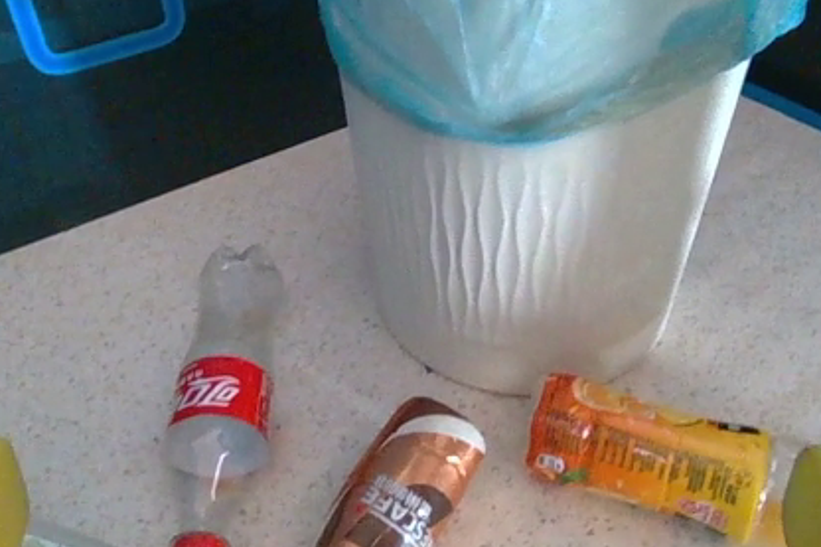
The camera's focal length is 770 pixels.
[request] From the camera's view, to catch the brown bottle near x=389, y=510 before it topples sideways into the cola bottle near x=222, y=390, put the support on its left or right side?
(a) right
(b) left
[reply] (b)
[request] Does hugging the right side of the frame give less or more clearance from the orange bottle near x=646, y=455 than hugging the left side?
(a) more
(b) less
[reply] (b)
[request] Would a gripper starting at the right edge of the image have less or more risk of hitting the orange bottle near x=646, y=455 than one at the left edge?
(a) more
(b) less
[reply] (a)
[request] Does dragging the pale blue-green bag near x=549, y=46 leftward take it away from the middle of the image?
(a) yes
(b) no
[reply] (b)
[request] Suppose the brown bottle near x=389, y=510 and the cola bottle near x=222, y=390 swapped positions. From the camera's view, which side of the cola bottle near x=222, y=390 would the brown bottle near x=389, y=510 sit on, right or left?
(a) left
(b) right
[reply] (a)
